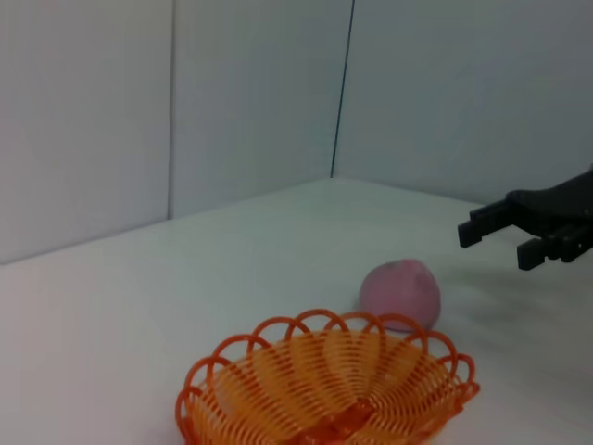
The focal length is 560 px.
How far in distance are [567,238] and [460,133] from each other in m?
0.442

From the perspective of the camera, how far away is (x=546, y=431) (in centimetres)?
32.3

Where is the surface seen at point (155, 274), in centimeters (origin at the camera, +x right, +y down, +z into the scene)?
(-11.5, 4.2, 48.4)

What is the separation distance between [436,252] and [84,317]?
360 millimetres

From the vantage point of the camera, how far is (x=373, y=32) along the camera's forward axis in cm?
83.0

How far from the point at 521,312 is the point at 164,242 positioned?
0.332m

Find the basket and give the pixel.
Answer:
(330, 389)

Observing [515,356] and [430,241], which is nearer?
[515,356]

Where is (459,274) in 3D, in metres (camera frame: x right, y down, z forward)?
(0.161, 0.047, 0.542)

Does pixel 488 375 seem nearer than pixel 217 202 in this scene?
Yes

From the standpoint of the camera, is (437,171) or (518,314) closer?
(518,314)

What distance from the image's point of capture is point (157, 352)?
0.368 meters

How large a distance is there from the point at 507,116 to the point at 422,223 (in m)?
0.208

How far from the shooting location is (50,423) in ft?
0.972

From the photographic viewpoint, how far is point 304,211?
2.307 ft

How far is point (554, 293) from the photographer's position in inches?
20.37

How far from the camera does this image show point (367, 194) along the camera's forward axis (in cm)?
81.8

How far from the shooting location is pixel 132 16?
51.1cm
